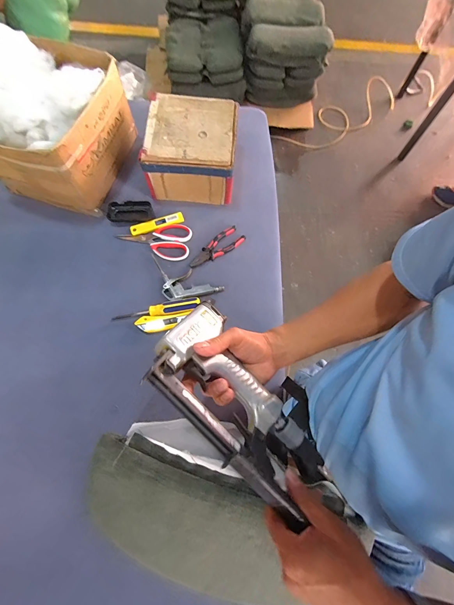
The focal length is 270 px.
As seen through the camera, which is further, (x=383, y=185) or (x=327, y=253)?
(x=383, y=185)

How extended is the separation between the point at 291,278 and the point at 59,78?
48.08 inches

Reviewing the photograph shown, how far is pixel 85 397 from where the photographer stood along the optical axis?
0.586 meters

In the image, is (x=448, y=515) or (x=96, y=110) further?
(x=96, y=110)

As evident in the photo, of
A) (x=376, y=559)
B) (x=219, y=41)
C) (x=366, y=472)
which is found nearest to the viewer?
(x=366, y=472)

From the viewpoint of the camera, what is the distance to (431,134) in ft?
6.381

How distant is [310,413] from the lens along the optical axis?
1.438 ft

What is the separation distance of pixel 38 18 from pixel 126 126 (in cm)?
134.7

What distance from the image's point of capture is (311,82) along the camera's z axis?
5.519ft

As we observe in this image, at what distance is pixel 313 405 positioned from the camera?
0.429 m

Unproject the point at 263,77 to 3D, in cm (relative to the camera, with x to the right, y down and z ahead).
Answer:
(22.3, -137.5, 167.8)

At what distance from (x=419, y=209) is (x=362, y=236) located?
445 mm

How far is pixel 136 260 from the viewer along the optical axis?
67.0cm

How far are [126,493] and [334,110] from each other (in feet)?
8.054

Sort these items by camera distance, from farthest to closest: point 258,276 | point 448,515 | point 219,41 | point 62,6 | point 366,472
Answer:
point 219,41, point 62,6, point 258,276, point 366,472, point 448,515

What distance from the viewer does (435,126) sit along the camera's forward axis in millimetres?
1951

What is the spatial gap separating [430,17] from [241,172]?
67.46 inches

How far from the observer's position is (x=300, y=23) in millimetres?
1503

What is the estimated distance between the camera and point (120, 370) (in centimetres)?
59.3

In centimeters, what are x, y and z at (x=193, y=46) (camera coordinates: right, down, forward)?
(-20.0, -151.6, 162.7)

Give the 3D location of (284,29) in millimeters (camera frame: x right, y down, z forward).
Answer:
(297, -1418, 1424)

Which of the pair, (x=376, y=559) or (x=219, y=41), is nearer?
(x=376, y=559)

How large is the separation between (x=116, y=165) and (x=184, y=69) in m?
1.336
